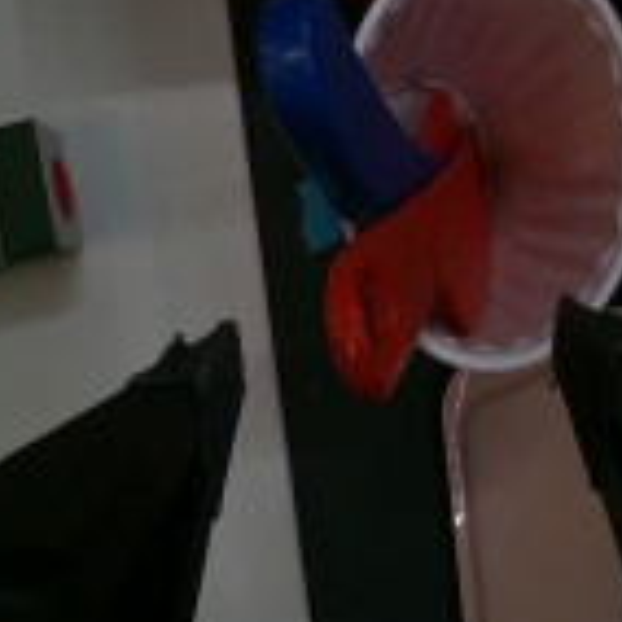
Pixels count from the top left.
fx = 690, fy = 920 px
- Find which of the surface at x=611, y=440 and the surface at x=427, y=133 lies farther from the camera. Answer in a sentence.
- The farther one is the surface at x=427, y=133.
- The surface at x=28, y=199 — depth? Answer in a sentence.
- The surface at x=28, y=199 sits about 25.5 centimetres away.
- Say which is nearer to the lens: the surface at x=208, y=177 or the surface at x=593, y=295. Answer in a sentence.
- The surface at x=593, y=295 is the nearer one.
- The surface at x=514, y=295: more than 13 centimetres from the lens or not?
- Yes
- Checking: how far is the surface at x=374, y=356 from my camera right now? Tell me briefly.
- 13.3 centimetres.
